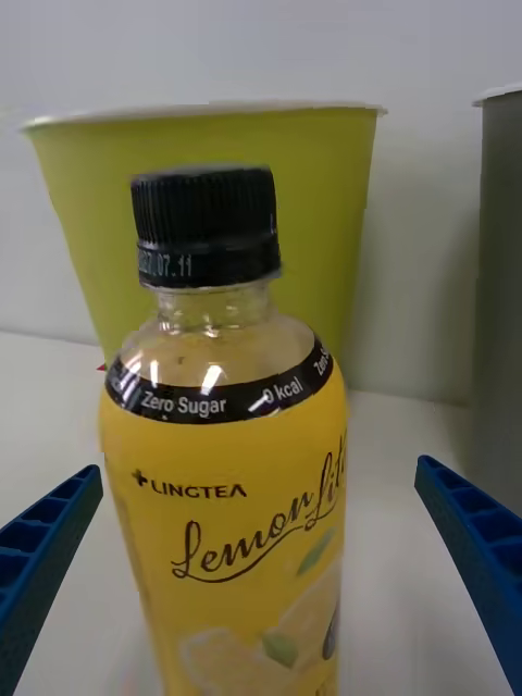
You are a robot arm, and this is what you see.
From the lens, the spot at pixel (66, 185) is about 8.1 inches away.
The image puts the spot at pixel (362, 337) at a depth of 15.3 inches.
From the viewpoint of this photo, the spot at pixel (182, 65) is 13.3 inches away.
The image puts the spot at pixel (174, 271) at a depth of 3.1 inches.
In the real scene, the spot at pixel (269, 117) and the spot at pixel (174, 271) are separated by 4.9 inches, point to point.
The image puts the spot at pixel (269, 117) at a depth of 6.8 inches.
